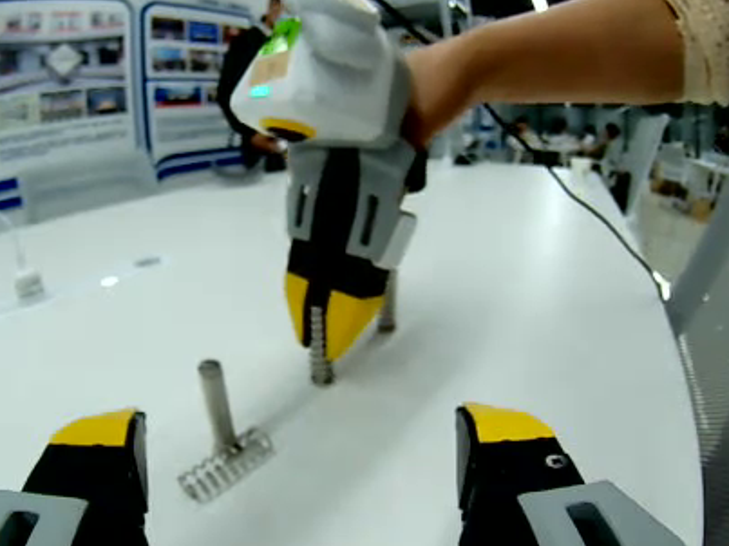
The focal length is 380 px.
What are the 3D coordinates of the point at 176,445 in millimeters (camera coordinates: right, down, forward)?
(-99, 99, 179)

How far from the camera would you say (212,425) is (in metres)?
0.17

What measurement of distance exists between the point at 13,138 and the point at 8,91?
9.94 inches

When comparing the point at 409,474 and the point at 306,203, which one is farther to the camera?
the point at 306,203

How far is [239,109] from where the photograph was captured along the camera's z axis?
6.37 inches

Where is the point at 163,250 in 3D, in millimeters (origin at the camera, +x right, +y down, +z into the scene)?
(-289, -29, 502)

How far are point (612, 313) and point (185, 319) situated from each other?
15.84 inches

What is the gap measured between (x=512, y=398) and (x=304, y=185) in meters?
0.19

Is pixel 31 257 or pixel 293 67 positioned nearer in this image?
pixel 293 67

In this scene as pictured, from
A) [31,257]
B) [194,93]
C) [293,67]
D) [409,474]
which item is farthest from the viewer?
[194,93]

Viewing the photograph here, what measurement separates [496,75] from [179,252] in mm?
460

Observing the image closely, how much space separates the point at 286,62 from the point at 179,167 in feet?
7.63

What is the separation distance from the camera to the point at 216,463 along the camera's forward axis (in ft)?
0.56

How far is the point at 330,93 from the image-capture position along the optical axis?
0.485 ft

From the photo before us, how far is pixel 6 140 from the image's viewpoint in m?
1.16

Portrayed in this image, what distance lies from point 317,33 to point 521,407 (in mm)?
231

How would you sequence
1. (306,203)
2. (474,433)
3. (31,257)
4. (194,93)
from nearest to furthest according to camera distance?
(474,433) < (306,203) < (31,257) < (194,93)

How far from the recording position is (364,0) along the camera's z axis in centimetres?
13.8

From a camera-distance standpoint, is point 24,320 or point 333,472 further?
point 24,320

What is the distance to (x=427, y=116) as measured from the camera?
7.63 inches

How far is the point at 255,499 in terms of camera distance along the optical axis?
0.507 ft

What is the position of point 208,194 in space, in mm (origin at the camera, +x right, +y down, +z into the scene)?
(-416, -210, 957)

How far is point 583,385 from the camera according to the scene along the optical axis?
22.9 centimetres
